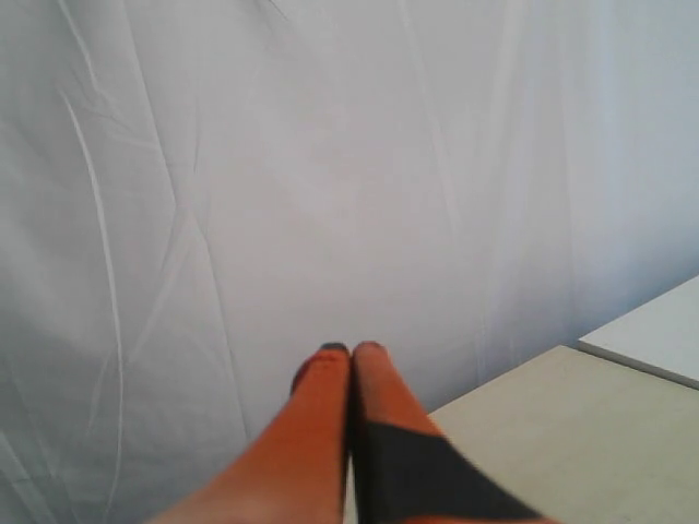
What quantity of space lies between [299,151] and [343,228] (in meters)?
0.14

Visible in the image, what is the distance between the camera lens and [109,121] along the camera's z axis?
2.100 ft

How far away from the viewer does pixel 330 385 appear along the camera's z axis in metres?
0.09

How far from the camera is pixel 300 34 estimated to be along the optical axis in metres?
0.74

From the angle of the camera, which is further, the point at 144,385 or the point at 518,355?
the point at 518,355

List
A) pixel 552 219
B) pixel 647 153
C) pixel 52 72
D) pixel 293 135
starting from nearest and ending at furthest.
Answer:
pixel 52 72 → pixel 293 135 → pixel 552 219 → pixel 647 153

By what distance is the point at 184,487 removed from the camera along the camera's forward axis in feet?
2.55

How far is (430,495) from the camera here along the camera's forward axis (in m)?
0.06

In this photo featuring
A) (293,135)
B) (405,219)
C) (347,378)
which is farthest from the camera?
(405,219)

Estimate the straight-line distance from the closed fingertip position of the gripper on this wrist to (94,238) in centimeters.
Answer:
61.9

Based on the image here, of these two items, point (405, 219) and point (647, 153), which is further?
point (647, 153)

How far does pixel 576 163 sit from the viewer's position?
1.09 metres

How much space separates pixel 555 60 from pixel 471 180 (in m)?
0.28

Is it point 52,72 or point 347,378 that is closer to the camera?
point 347,378

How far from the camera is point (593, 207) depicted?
44.99 inches

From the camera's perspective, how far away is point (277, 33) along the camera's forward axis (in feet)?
2.37

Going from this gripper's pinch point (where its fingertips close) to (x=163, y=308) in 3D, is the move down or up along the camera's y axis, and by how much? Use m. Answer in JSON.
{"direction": "down", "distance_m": 0.062}

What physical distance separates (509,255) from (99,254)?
2.356 ft

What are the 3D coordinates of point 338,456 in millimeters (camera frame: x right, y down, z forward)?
(-1, 31, 76)

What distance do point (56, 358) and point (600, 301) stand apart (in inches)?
42.02

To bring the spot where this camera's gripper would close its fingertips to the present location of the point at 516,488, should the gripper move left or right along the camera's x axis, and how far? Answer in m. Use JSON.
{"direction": "right", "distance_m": 0.207}

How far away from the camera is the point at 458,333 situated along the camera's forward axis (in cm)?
100.2

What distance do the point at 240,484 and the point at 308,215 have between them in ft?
2.42

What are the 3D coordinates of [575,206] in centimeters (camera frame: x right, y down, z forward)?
(46.6, -6.3, 111.1)

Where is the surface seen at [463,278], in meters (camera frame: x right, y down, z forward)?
(0.212, 0.076, 0.985)

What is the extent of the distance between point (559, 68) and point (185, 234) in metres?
0.74

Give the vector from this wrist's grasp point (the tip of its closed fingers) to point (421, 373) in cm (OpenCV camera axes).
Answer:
(13.1, 21.5, 85.4)
